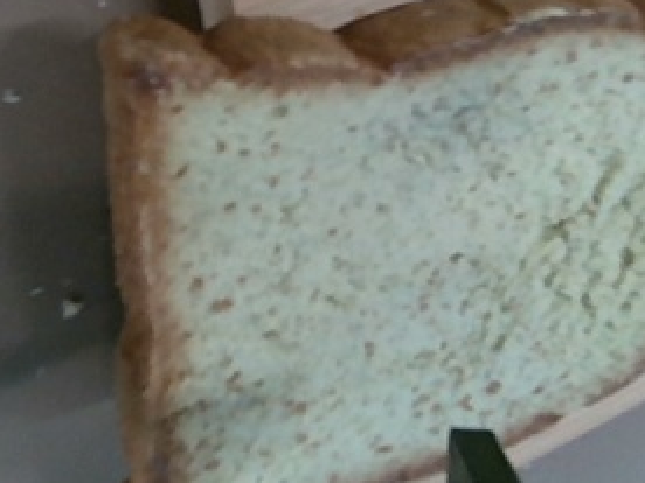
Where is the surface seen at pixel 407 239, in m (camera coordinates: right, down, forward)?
(0.016, -0.001, 0.171)

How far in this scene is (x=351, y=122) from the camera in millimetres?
151

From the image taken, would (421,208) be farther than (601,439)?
No

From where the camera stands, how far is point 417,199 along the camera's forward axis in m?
0.17

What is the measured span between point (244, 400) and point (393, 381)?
0.04 metres

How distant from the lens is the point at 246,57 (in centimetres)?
13.8

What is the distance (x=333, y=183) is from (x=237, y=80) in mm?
28

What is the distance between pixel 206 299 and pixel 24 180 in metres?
0.04

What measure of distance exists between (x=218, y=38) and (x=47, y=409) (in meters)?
0.10

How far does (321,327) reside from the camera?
17.0 centimetres

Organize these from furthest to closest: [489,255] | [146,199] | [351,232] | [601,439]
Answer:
[601,439] > [489,255] > [351,232] > [146,199]

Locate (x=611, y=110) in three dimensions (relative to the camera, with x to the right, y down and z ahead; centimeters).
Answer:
(5.6, -2.6, 18.1)

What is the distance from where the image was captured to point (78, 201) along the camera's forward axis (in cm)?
17.1

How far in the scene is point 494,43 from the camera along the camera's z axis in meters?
0.16

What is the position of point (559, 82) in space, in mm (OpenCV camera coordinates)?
(44, -30, 170)

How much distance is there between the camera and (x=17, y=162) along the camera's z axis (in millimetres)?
160

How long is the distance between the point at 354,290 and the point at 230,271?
28 mm

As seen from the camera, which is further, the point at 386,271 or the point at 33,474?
the point at 33,474

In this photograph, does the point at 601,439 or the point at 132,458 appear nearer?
the point at 132,458

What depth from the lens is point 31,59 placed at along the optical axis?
5.93 inches

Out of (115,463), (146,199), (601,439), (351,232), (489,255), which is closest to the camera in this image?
(146,199)

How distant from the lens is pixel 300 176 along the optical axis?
15.0 cm

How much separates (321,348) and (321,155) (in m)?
0.04
